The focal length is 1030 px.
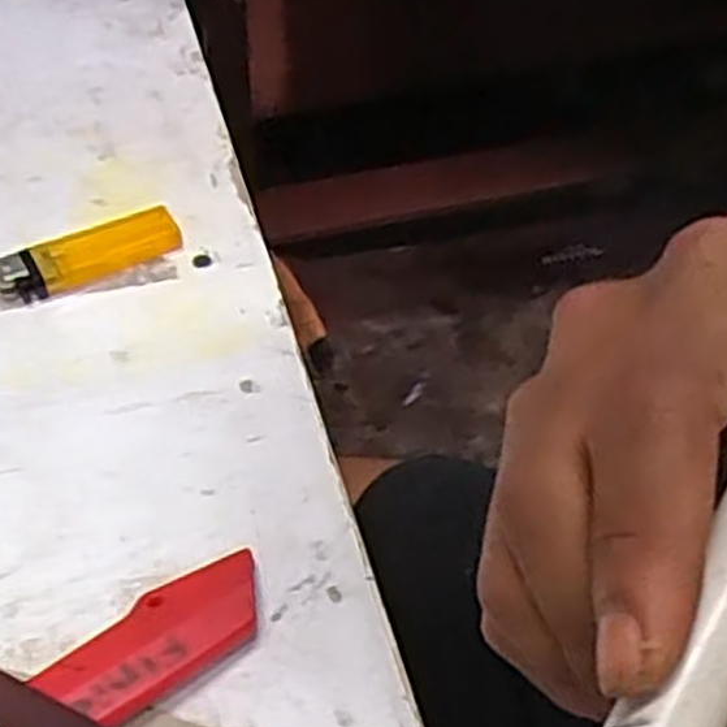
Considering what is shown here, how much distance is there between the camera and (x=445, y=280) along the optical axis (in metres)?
1.560

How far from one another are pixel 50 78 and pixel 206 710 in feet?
1.284

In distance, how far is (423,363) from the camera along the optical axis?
1437mm

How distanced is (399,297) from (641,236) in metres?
0.433

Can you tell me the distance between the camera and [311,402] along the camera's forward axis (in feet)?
1.359

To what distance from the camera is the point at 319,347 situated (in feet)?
3.686

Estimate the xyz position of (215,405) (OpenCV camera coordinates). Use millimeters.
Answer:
(-60, 17, 413)

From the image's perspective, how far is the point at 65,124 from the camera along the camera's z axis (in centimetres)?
54.6

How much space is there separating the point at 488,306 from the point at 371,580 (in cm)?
118.4

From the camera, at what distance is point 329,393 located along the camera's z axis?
1.373 metres

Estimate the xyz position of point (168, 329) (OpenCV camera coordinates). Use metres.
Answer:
(-0.084, -0.014, 0.441)

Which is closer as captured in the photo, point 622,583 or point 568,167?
point 622,583

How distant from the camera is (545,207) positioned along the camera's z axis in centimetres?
163.7

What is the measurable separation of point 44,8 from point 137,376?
0.326m

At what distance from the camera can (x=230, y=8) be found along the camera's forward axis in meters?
0.658

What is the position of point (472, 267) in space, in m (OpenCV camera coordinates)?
(0.161, -0.140, 1.600)

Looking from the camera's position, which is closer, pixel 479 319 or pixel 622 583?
pixel 622 583

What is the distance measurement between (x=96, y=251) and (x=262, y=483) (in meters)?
0.147

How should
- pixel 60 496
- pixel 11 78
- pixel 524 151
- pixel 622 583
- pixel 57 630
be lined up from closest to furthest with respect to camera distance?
1. pixel 622 583
2. pixel 57 630
3. pixel 60 496
4. pixel 11 78
5. pixel 524 151

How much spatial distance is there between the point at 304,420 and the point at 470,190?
2.692 ft

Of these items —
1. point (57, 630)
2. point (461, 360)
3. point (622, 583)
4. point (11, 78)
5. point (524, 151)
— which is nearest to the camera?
point (622, 583)

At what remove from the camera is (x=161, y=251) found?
1.543 feet

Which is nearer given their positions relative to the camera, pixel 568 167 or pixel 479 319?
pixel 568 167
